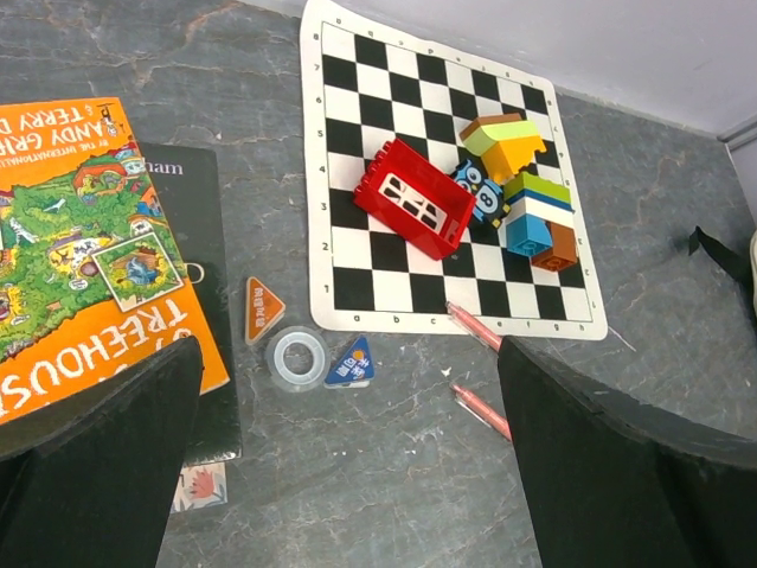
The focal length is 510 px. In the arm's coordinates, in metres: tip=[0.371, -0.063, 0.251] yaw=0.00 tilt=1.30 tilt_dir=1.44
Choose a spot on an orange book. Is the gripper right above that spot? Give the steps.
Orange book: pixel (42, 254)
Where the gripper would land: (222, 426)
Error right in the picture ≈ -0.111 m
Error up in the picture ≈ 0.083 m
Picture right, in the arm's axes = (cos(yaw), sin(yaw)) = (cos(0.00), sin(0.00)) = (1.000, 0.000)
Picture up, in the arm's axes = (-sin(yaw), cos(yaw)) = (0.000, 1.000)
Move = error right * picture right + error up * picture up = -0.111 * (1.000, 0.000) + 0.083 * (0.000, 1.000) = (-0.111, 0.083) m
New position = tip + move = (0.371, -0.063) + (-0.111, 0.083) = (0.260, 0.020) m
Length of the move = sqrt((-0.111)^2 + 0.083^2) = 0.139 m
Lined up (within 0.02 m)? 0.139 >= 0.02, so no
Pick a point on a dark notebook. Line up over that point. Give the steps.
Dark notebook: pixel (197, 235)
Where the gripper would land: (222, 426)
Error right in the picture ≈ -0.029 m
Error up in the picture ≈ 0.124 m
Picture right, in the arm's axes = (cos(yaw), sin(yaw)) = (cos(0.00), sin(0.00)) = (1.000, 0.000)
Picture up, in the arm's axes = (-sin(yaw), cos(yaw)) = (0.000, 1.000)
Move = error right * picture right + error up * picture up = -0.029 * (1.000, 0.000) + 0.124 * (0.000, 1.000) = (-0.029, 0.124) m
New position = tip + move = (0.371, -0.063) + (-0.029, 0.124) = (0.342, 0.061) m
Length of the move = sqrt((-0.029)^2 + 0.124^2) = 0.127 m
Lined up before the move (within 0.02 m)? 0.127 >= 0.02, so no
